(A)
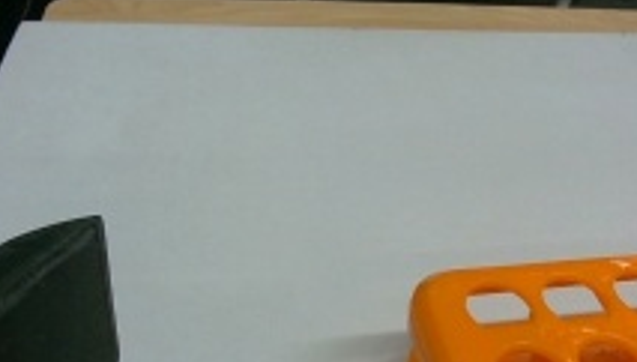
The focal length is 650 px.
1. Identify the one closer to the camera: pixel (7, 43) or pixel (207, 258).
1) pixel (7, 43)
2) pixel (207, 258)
2)
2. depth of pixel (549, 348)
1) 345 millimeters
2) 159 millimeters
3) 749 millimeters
2)
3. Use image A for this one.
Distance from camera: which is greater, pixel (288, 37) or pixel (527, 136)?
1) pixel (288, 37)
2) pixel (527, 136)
1)
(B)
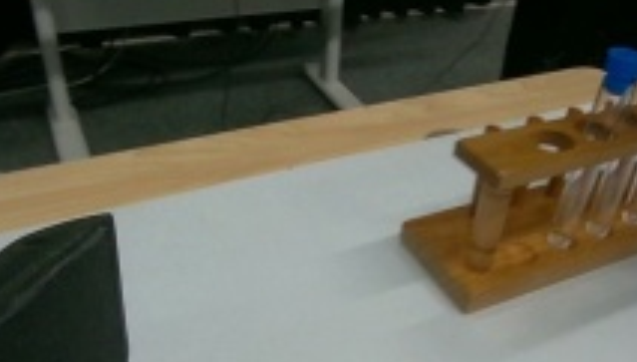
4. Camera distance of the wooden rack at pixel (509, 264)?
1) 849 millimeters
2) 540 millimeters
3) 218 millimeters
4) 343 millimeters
4)
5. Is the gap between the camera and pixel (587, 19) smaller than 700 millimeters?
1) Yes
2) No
2)
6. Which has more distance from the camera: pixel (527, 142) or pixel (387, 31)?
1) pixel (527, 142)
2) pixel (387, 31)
2)
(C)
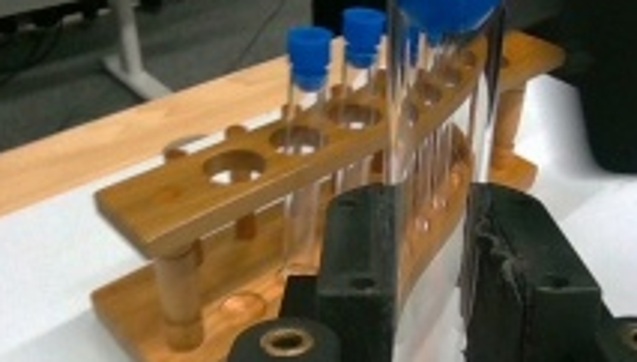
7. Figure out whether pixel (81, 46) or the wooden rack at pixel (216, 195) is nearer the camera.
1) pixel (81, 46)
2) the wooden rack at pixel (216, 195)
2)
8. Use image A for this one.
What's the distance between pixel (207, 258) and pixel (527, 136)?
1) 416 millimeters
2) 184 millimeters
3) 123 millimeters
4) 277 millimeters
2)
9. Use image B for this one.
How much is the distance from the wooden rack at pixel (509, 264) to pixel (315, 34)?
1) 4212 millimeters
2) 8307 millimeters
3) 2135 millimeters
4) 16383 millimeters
3)
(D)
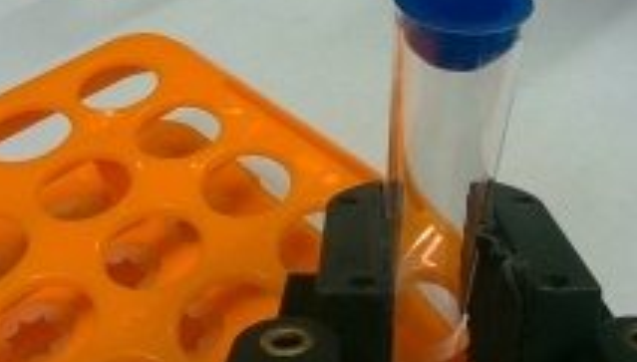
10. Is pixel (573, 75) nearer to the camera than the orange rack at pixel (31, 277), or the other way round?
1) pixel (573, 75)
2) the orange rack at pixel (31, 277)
2)
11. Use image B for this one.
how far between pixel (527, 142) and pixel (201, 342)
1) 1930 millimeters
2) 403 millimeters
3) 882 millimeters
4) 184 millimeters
4)
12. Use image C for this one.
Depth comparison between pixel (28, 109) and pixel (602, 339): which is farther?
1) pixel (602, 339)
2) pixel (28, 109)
2)
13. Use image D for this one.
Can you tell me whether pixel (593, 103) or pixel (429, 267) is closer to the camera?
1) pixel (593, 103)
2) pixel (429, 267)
2)
